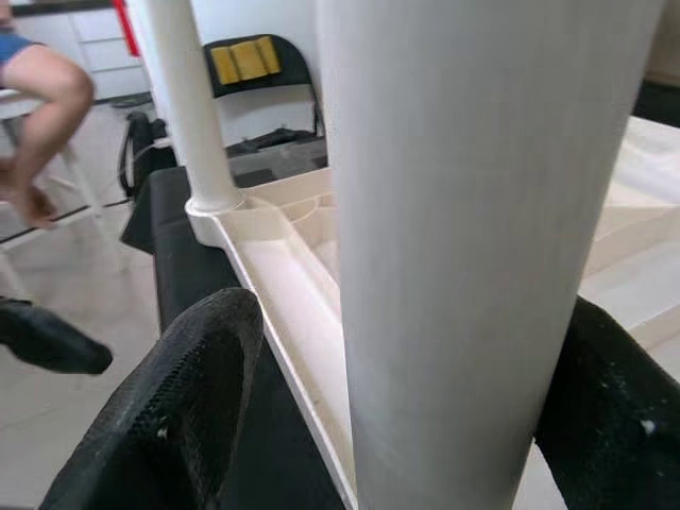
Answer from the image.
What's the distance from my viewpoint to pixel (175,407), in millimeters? 60mm
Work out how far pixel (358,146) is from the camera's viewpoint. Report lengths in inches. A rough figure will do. 2in
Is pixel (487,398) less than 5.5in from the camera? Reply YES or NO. YES
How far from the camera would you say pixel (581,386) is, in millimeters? 66mm
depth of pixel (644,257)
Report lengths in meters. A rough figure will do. 0.30m
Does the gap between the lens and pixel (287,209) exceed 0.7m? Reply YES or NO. NO
